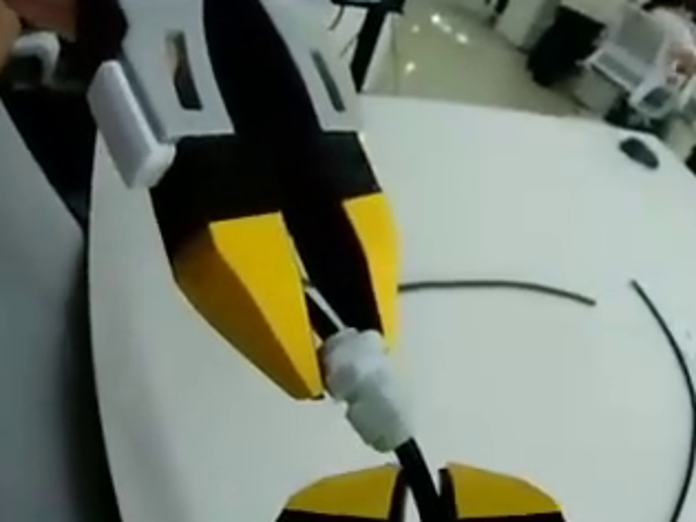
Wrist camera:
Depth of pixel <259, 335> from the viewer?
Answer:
about 4.1 in
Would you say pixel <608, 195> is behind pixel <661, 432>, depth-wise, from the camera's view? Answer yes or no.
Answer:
yes
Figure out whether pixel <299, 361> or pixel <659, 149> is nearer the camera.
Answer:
pixel <299, 361>
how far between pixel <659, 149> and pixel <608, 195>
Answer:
about 18.8 in
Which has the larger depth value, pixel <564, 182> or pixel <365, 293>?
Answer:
pixel <564, 182>
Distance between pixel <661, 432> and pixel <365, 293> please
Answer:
about 16.1 in
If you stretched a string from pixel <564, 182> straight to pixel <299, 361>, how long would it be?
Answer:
about 25.2 in
